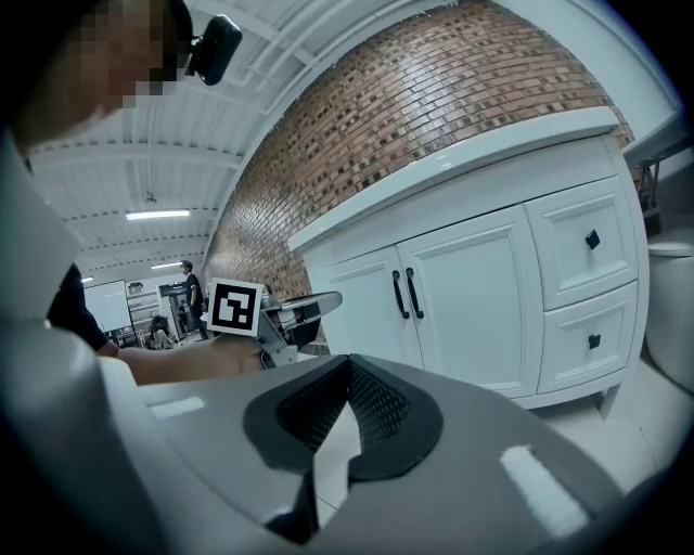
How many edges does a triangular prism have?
A triangular prism has nine edges.
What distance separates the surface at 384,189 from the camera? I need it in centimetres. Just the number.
33.7
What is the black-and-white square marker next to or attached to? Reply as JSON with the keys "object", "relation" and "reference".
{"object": "black-and-white square marker", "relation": "attached to", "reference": "hand-held device"}
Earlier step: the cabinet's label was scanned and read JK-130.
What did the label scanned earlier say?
JK-130
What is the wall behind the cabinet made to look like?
Brick
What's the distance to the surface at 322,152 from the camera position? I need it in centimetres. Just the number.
101.3
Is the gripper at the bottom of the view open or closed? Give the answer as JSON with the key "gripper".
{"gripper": "open"}
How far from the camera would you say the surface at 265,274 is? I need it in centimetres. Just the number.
174.4
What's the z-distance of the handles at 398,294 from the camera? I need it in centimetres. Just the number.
38.7
